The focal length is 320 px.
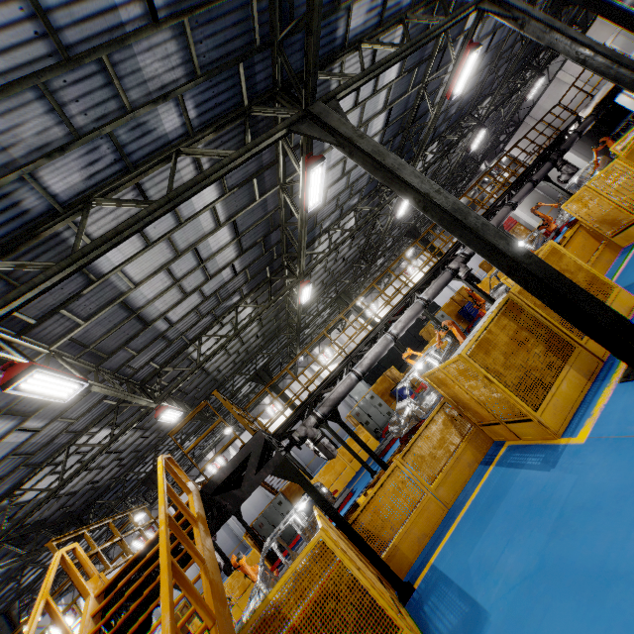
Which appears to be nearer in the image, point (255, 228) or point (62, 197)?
point (62, 197)

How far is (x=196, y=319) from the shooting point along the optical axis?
1192 centimetres

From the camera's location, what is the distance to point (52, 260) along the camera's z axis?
6.15 metres

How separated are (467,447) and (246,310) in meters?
10.6

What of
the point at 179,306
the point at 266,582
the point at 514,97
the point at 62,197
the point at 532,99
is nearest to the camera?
the point at 62,197

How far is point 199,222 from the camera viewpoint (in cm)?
848

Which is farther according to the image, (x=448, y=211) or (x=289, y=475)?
(x=289, y=475)

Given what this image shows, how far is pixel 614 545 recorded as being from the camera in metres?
3.67

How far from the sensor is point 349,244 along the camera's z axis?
64.1ft

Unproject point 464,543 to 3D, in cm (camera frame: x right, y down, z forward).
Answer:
(270, 415, 581)

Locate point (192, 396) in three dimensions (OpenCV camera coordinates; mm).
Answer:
(-6796, 4359, 17328)

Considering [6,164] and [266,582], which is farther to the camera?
[266,582]

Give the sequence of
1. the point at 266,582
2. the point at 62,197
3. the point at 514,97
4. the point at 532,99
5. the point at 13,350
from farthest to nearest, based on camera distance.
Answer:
the point at 532,99 → the point at 514,97 → the point at 266,582 → the point at 13,350 → the point at 62,197

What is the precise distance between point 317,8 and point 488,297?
452 inches

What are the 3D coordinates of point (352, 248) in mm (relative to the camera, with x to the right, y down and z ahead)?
(2283, -4469, 20578)

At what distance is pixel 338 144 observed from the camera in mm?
6762

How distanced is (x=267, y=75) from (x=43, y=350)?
798 cm

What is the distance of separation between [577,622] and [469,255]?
39.5 ft

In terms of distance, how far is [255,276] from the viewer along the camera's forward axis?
12961mm

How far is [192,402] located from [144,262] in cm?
1222

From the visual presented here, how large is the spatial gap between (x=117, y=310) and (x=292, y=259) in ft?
25.2

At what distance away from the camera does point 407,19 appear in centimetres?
881

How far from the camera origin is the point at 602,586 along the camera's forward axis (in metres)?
3.45
